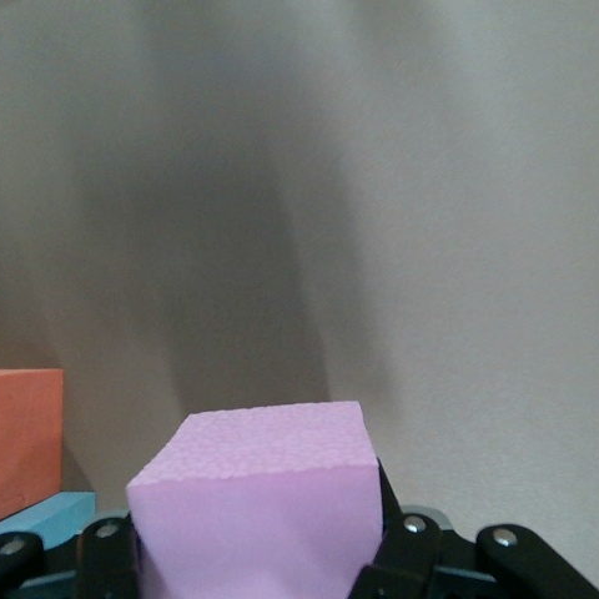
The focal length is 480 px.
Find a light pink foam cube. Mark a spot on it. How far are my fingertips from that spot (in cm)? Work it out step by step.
Where the fingertips would meet: pixel (274, 477), depth ≈ 16.4 cm
Light pink foam cube: pixel (257, 504), depth ≈ 11.1 cm
Ahead = object depth − fingertip depth = 11.1 − 16.4 = -5.3 cm
Right of the fingertips ≈ 0.0 cm
Down from the fingertips ≈ -1.3 cm
Straight-line distance = √(ahead² + right² + down²) = √((-5.3)² + 0.0² + (-1.3)²) = 5.5 cm
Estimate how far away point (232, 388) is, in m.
0.227
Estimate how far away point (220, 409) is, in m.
0.227
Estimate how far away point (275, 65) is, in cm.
24.1
